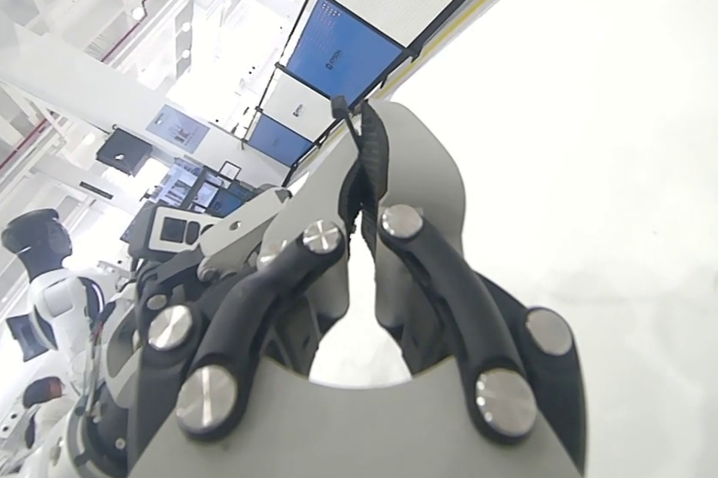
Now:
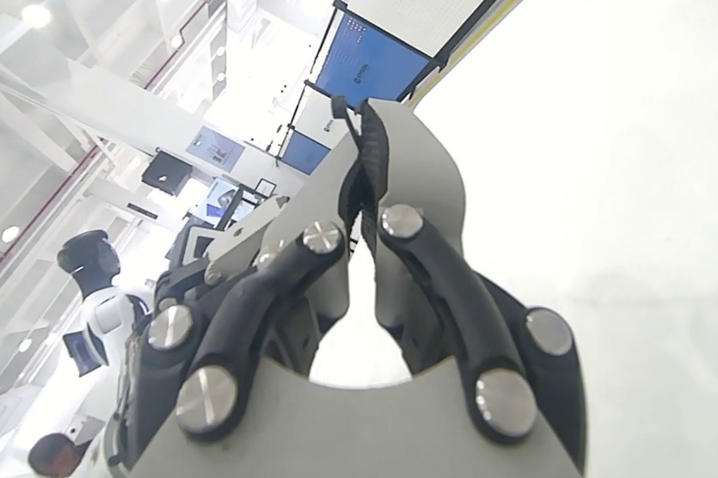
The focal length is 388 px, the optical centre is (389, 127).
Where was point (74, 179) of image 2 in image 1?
[20, 154]
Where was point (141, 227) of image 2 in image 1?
[94, 207]
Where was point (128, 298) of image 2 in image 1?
[80, 281]
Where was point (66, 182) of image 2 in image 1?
[11, 157]
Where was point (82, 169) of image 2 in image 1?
[29, 144]
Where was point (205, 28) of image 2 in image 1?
[170, 2]
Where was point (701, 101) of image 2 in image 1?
[680, 105]
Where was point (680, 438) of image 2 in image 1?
[649, 431]
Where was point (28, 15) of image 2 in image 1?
out of view
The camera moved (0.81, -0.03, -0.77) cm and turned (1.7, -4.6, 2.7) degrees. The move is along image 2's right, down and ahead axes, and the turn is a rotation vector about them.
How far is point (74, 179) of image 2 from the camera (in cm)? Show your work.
In image 1: (20, 154)
Lens distortion: small
Corrected for the turn = (20, 154) rotated by (-1.7, 4.6, -2.7) degrees = (76, 179)
Disparity in x = 76 - 74 = 2 px, too small to triangulate
Depth ≈ 435.7 cm
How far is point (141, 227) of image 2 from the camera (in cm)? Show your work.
In image 1: (94, 207)
Lens distortion: small
Corrected for the turn = (94, 207) rotated by (-1.7, 4.6, -2.7) degrees = (143, 227)
Disparity in x = 143 - 141 = 2 px, too small to triangulate
Depth ≈ 485.2 cm
